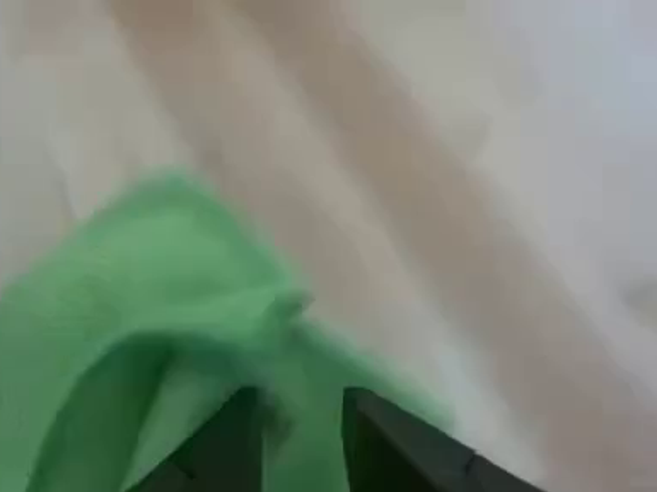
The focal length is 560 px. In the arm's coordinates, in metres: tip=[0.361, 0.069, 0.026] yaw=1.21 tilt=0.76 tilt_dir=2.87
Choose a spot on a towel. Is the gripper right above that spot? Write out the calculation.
Towel: at (144, 410)
Where the gripper would land: (303, 438)
Gap right in the image ~ -0.044 m
Gap up in the image ~ 0.008 m
Image right, in the arm's axes = (cos(yaw), sin(yaw)) = (cos(1.21), sin(1.21)) = (0.353, 0.936)
Image up, in the arm's axes = (-sin(yaw), cos(yaw)) = (-0.936, 0.353)
Move = gap right * image right + gap up * image up = -0.044 * (0.353, 0.936) + 0.008 * (-0.936, 0.353) = (-0.023, -0.038) m
New position = tip + move = (0.361, 0.069) + (-0.023, -0.038) = (0.338, 0.031) m
Distance to move = sqrt((-0.023)**2 + (-0.038)**2) = 0.044 m
Lined up (within 0.02 m)? 0.044 >= 0.02, so no
